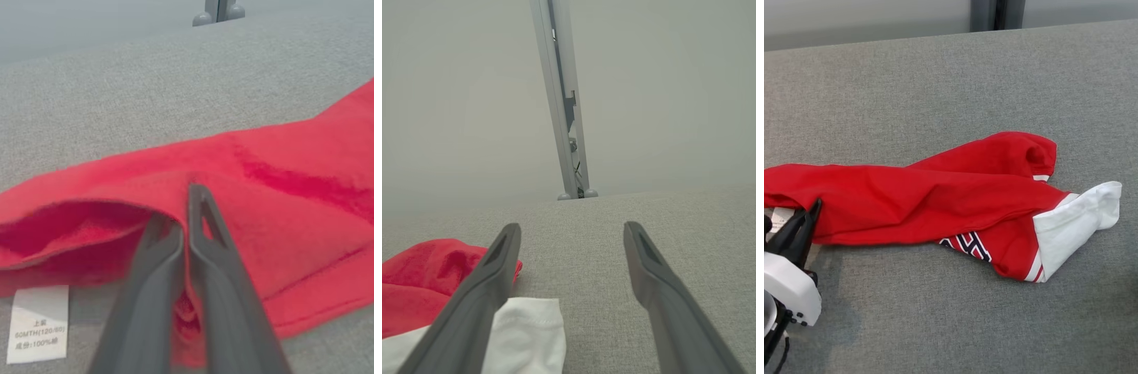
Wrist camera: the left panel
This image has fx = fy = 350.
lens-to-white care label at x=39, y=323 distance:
158 mm
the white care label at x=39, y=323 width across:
27 mm
